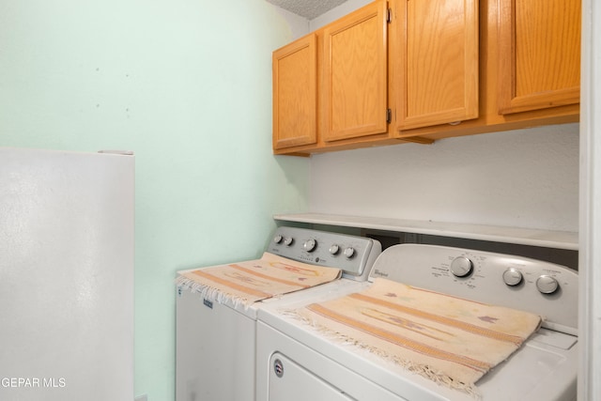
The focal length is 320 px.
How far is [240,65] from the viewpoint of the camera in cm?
182

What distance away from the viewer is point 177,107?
1.61 metres

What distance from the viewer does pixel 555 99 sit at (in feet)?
3.10

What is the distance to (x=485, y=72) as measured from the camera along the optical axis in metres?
1.10

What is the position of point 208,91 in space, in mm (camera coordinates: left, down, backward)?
(485, -577, -1707)

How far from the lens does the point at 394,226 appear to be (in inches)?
53.6

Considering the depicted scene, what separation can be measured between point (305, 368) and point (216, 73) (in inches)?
59.0

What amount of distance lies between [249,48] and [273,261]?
122 cm

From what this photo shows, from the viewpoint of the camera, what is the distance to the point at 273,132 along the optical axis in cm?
195

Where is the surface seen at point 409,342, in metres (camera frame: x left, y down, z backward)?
(-0.27, 0.35, -0.80)

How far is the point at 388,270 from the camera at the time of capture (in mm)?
1320

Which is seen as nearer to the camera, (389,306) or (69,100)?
(389,306)

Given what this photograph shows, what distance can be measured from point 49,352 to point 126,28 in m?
1.33

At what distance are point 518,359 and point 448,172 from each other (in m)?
0.90

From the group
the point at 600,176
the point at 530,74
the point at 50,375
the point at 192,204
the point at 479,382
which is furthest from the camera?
the point at 192,204

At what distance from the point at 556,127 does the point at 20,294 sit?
176 centimetres

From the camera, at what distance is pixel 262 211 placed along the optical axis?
1930mm

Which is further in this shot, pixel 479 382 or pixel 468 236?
pixel 468 236

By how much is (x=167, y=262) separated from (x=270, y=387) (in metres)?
0.86

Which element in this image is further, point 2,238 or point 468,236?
point 468,236

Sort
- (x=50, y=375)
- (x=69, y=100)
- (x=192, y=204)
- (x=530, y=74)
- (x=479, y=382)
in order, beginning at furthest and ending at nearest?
(x=192, y=204) → (x=69, y=100) → (x=530, y=74) → (x=50, y=375) → (x=479, y=382)

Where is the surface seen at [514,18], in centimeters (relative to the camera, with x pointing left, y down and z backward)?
(-68, -58, -102)

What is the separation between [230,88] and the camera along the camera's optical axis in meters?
1.79
